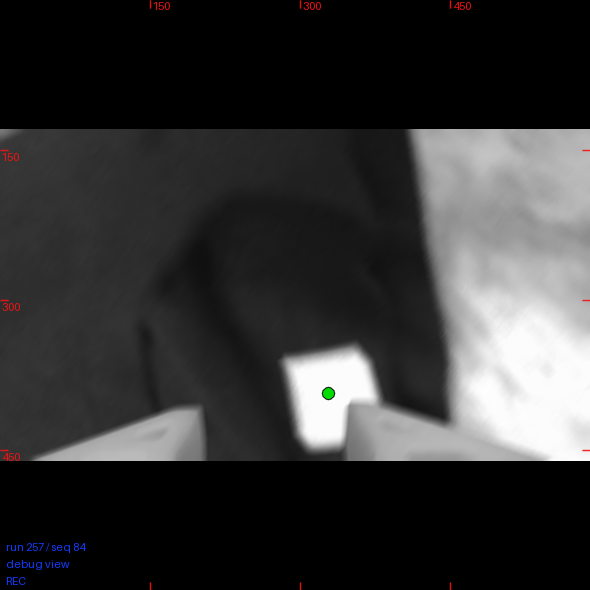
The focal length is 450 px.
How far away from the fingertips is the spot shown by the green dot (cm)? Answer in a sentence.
The separation between the fingertips and the spot shown by the green dot measures 6.3 cm.
